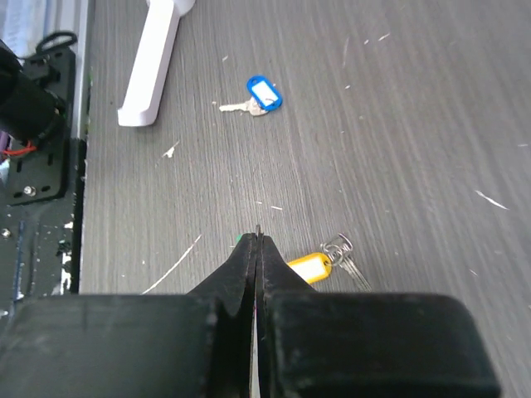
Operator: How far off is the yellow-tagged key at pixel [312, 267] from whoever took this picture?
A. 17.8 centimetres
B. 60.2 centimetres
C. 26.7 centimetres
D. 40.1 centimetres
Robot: C.
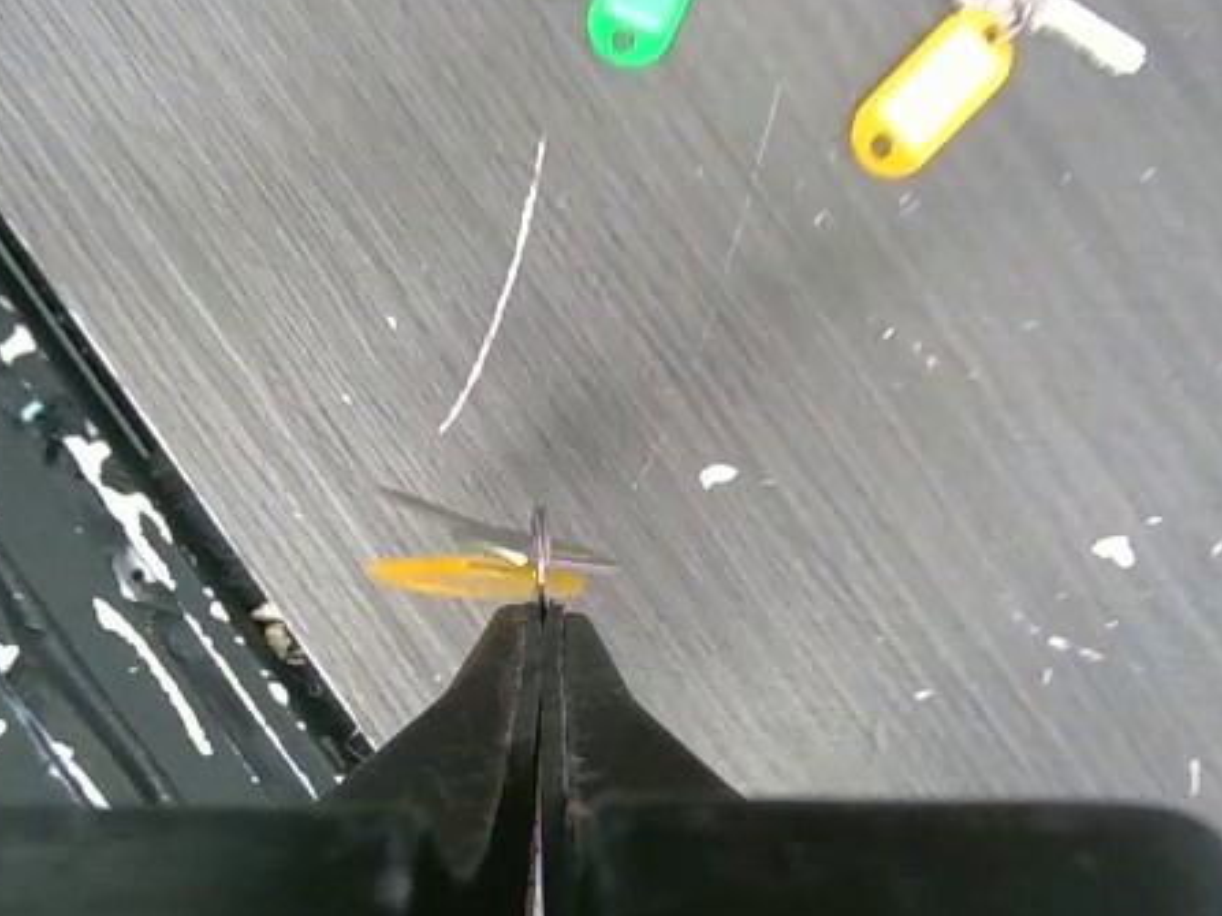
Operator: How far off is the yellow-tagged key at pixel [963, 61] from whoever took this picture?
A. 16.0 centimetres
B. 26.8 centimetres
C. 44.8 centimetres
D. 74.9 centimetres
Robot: B.
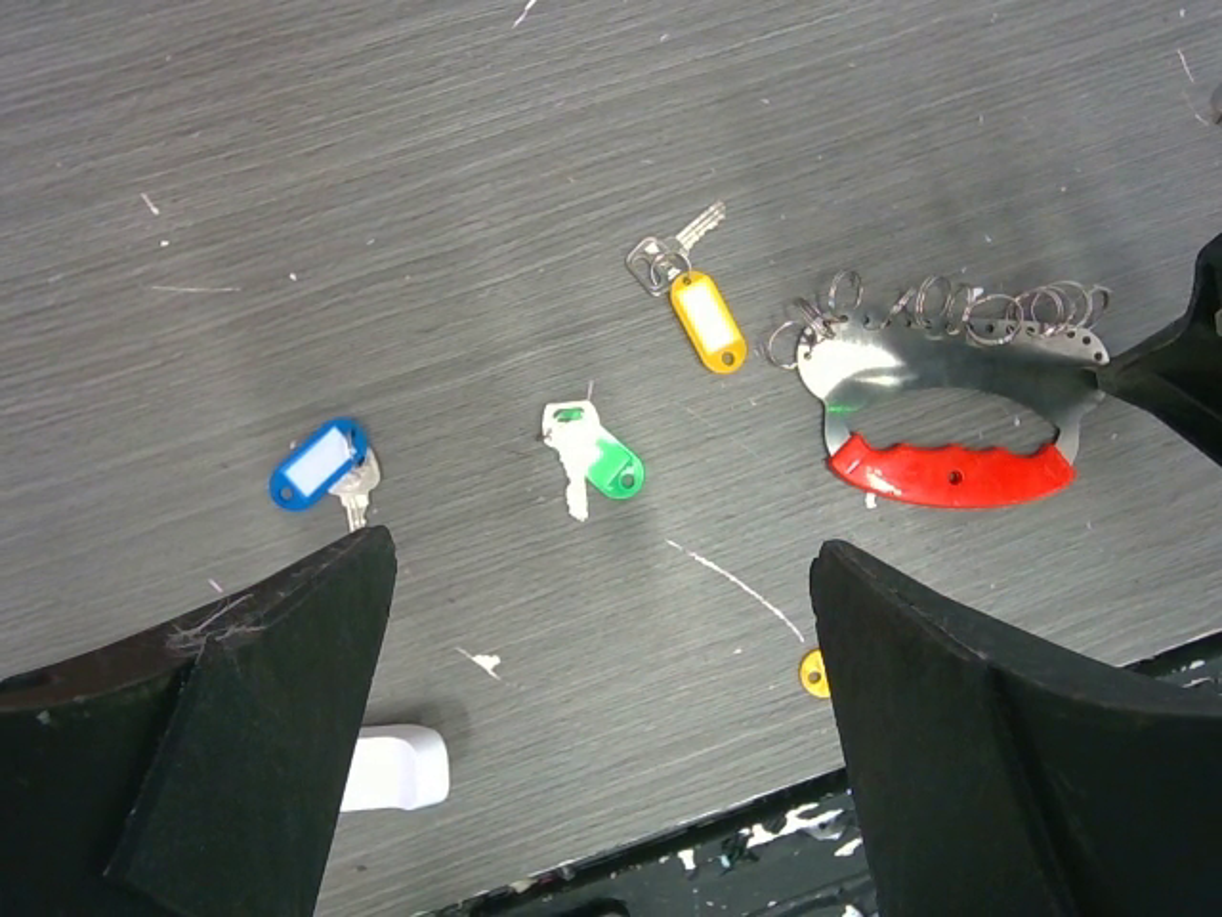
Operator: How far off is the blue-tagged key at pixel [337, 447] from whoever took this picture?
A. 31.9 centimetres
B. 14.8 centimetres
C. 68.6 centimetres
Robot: A.
